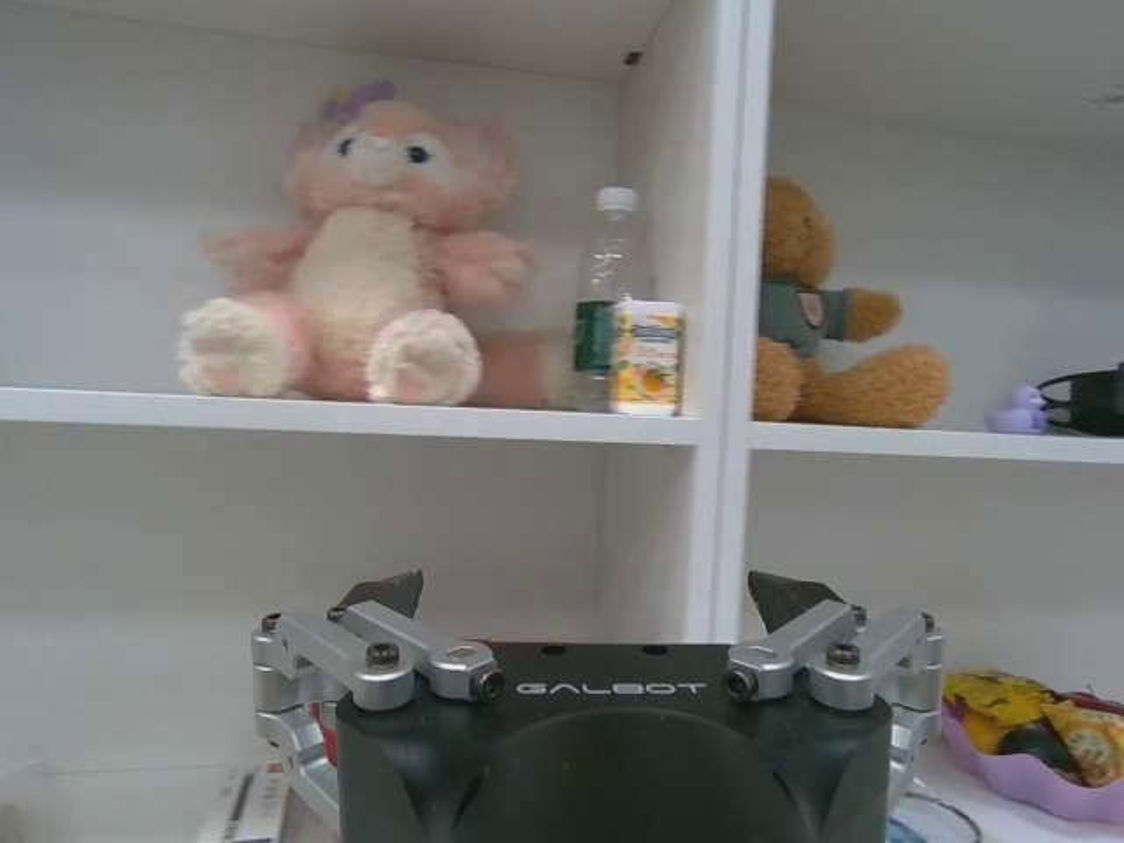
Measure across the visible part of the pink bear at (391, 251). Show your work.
True size ≈ 24.3 cm
Opposite edges: (212, 244), (530, 257)
Size in pixels = sqrt((530 - 212)^2 + (257 - 244)^2) = 318 px
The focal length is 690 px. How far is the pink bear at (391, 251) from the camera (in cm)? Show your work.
Distance = focal length * true size / size in pixels = 690 * 24.3 / 318 = 52.7 cm
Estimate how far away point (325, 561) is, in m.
0.643
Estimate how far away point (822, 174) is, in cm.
72.2
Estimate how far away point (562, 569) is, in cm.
68.4
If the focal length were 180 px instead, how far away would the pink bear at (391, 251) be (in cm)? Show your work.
Distance = focal length * true size / size in pixels = 180 * 24.3 / 318 = 13.8 cm
